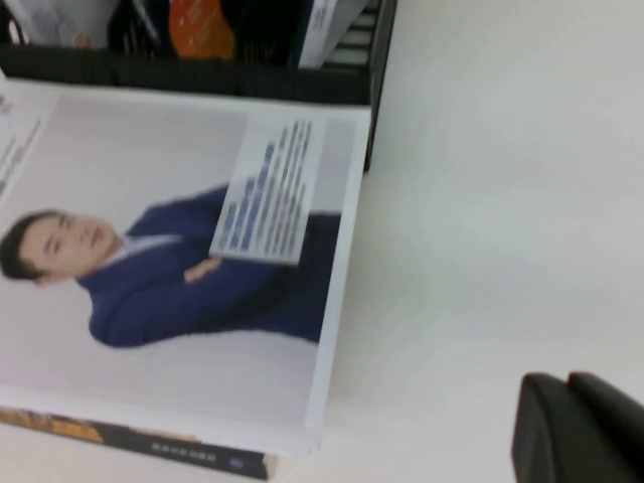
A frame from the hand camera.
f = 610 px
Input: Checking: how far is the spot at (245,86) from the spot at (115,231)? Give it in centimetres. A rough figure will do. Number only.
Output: 12
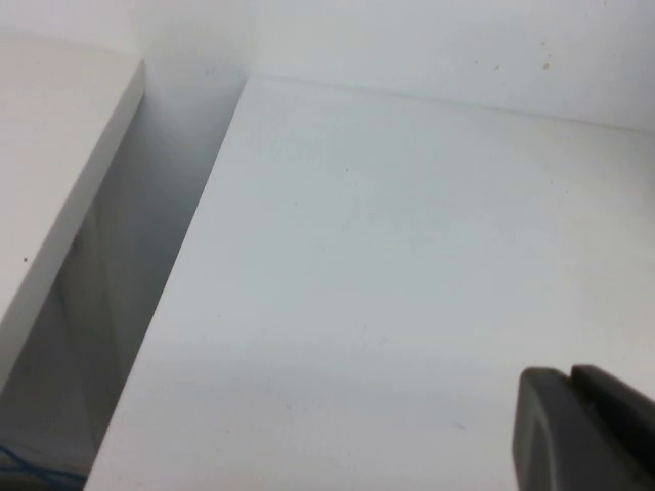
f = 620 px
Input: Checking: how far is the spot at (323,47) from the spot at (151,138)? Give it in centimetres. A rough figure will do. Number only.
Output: 18
